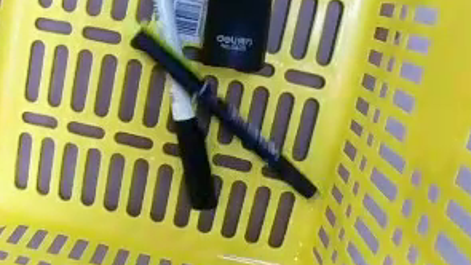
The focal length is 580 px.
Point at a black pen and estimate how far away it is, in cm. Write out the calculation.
Position in the image: (146, 42)
Endpoints: (139, 34), (314, 193)
Size in pixels = sqrt((314 - 139)**2 + (193 - 34)**2) = 236 px
True size ~ 12.4 cm
Distance = focal length * true size / size in pixels = 580 * 12.4 / 236 = 30.5 cm
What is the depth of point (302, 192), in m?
0.308
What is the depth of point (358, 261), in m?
0.245
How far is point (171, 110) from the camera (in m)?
0.306
